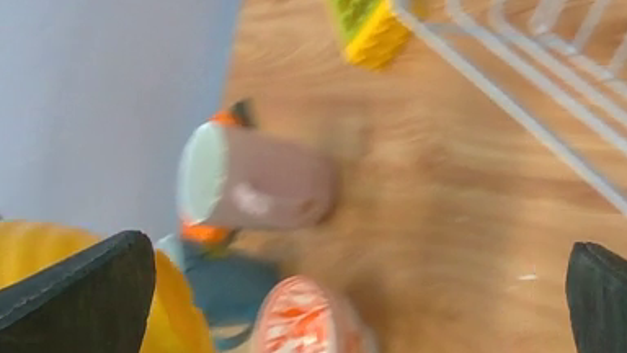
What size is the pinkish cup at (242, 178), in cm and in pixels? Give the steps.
True size ≈ 12.9 cm
Edges: (180, 169), (334, 192)
Size in the image = √((334 - 180)² + (192 - 169)²) = 156 px
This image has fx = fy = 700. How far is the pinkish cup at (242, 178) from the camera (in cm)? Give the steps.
Depth = focal length · true size / size in the image = 700 · 12.9 / 156 = 57.9 cm
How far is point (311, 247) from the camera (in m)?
0.622
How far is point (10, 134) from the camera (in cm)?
75.0
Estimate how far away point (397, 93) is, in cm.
55.5
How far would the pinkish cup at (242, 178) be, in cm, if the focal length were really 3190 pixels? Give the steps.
Depth = focal length · true size / size in the image = 3190 · 12.9 / 156 = 263.8 cm
